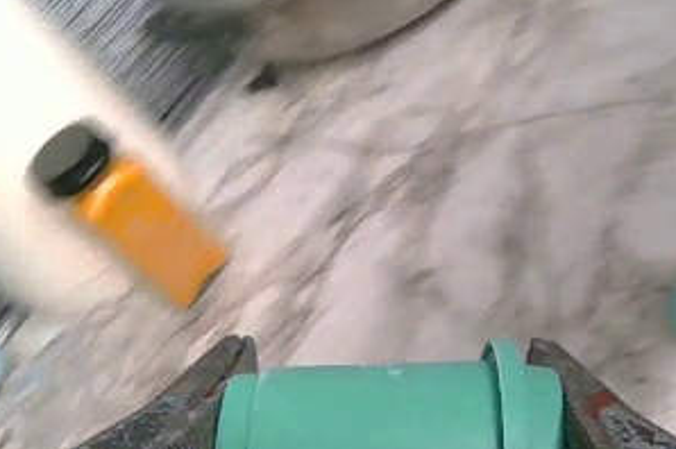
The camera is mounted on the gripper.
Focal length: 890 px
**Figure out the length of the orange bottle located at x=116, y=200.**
Approx. 108 millimeters.

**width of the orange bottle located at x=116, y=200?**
Approx. 37 millimeters.

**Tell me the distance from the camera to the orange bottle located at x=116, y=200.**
Approx. 437 millimeters.

